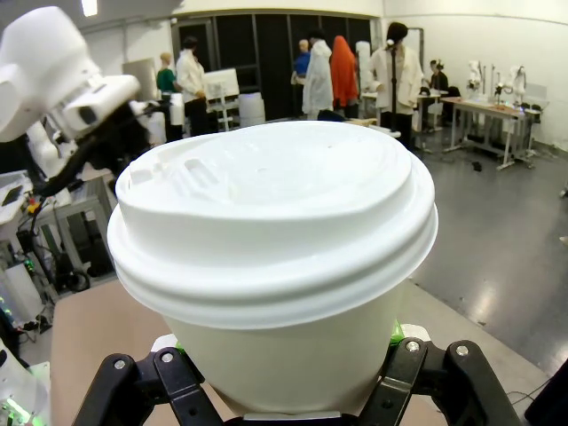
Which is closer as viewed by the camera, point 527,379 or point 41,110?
point 41,110

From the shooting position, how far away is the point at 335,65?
162.39 inches

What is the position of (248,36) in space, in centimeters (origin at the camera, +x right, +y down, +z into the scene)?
(-74.0, -378.2, 590.1)

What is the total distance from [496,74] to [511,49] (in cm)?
95.7

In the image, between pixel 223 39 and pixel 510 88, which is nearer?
pixel 510 88

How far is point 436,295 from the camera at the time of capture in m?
1.854

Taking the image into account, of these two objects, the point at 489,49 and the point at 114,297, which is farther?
the point at 489,49

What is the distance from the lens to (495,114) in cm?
342.1

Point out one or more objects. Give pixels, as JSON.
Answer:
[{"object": "held cup", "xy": [275, 240]}]

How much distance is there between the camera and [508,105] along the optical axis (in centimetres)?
379.2

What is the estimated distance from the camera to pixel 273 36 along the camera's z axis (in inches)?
241.56

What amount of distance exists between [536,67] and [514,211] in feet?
11.504

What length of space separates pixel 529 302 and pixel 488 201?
157.5 cm

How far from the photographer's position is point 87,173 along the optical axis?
172.7 cm

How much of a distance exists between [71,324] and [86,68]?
609 millimetres

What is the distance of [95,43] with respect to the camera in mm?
4577

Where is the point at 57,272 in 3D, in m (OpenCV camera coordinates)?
(-1.576, 0.358, 1.841)

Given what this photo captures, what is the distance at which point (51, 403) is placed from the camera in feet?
1.415
